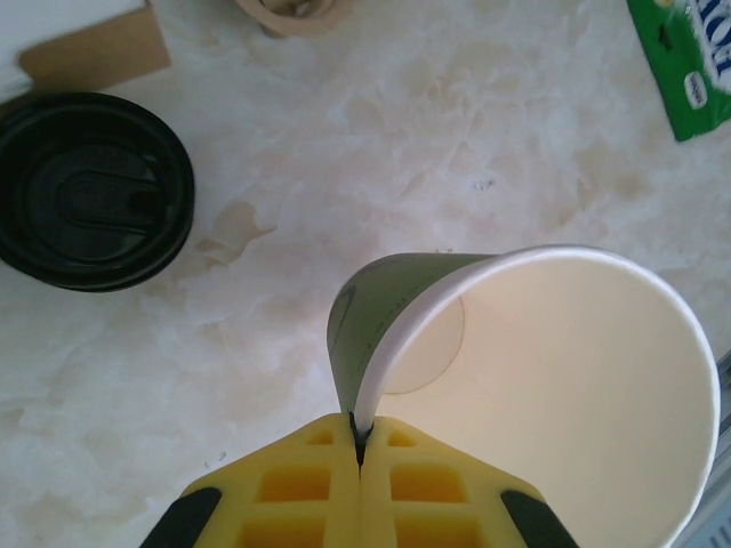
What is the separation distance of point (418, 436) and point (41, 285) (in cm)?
23.6

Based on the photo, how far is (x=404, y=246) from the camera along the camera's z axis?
0.922 ft

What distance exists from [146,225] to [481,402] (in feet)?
0.572

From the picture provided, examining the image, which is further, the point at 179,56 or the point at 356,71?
the point at 356,71

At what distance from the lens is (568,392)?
0.139m

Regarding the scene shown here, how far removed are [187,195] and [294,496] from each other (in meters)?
0.184

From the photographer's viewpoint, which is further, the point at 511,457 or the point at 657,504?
the point at 511,457

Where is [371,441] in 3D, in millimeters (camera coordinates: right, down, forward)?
(2, 29, 80)

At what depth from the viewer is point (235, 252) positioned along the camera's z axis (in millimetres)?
258

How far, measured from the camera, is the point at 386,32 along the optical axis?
0.279m

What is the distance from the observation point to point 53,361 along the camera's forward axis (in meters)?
0.236

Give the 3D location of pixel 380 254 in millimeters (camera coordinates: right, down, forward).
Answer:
(14, -15, 278)

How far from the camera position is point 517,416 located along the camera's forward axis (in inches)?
5.98

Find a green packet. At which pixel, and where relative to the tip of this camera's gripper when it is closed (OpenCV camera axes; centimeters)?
(685, 69), offset (23.0, -18.1, 21.9)

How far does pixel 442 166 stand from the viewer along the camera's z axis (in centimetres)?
28.7

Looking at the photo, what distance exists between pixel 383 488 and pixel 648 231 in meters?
0.336

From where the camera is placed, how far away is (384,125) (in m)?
0.278
